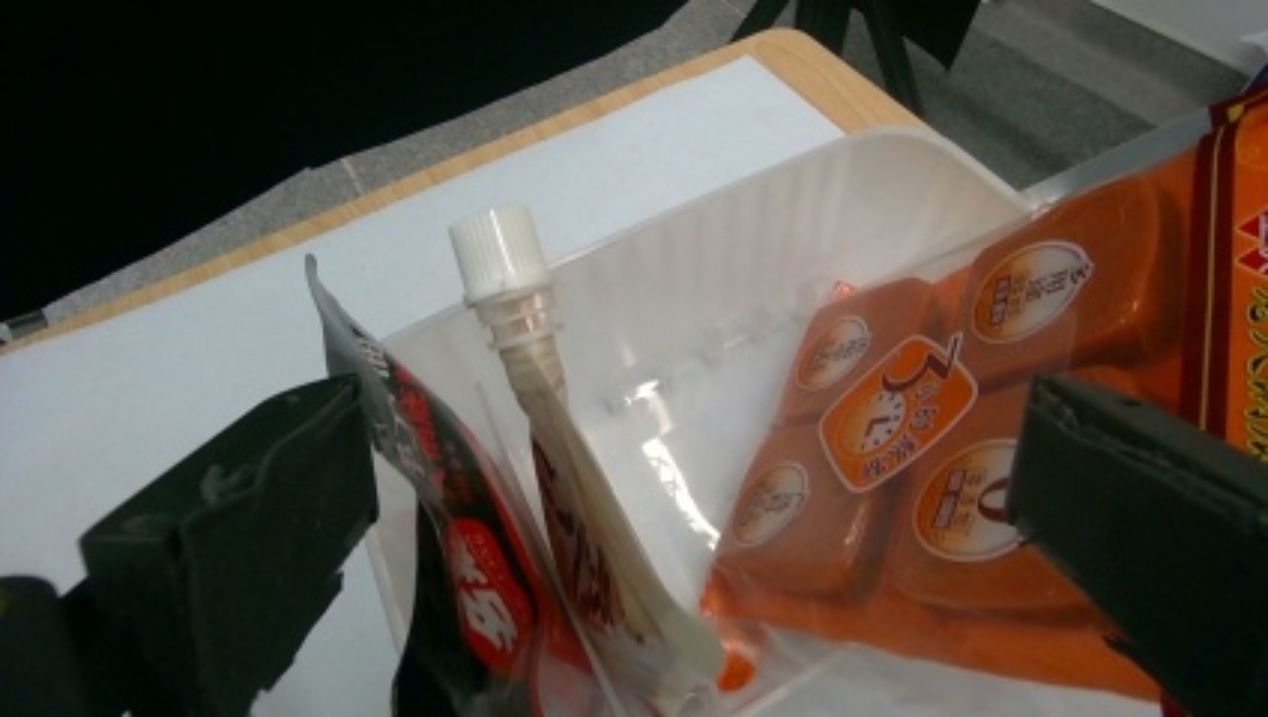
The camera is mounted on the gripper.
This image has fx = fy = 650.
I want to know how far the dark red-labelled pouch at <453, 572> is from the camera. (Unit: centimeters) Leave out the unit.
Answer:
12.6
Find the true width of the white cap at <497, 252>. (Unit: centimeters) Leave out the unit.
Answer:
1.6
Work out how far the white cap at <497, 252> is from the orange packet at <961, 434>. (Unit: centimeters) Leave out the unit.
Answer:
13.1
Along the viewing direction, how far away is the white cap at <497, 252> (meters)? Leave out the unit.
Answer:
0.127
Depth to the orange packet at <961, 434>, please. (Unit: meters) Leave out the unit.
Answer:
0.175
